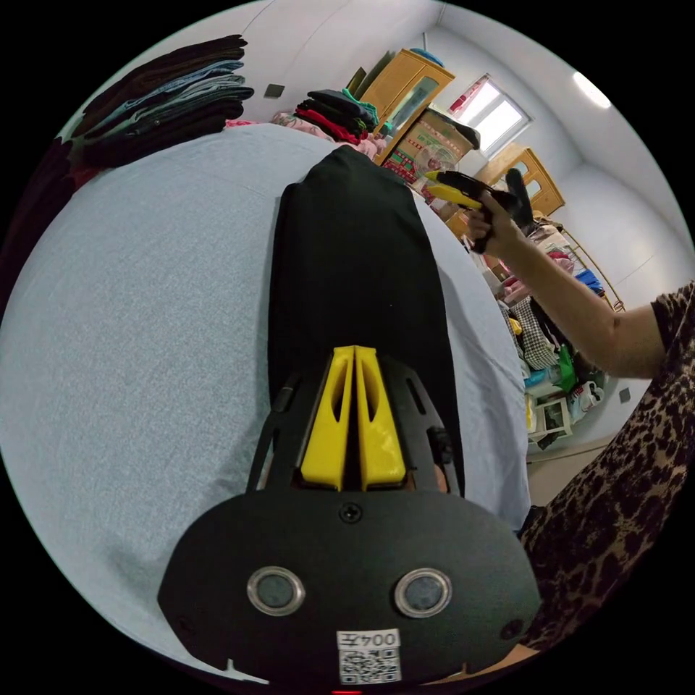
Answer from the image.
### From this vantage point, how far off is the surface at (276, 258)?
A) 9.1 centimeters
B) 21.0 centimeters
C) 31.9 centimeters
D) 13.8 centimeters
B

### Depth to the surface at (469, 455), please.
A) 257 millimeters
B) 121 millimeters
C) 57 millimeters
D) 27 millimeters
A

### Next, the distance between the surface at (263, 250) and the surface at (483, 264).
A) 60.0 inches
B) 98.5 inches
B

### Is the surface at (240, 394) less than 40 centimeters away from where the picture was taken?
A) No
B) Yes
B

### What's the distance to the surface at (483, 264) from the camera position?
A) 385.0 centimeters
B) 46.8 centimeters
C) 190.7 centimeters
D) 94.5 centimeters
C

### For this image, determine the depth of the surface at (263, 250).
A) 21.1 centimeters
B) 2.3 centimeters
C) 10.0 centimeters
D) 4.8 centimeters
A

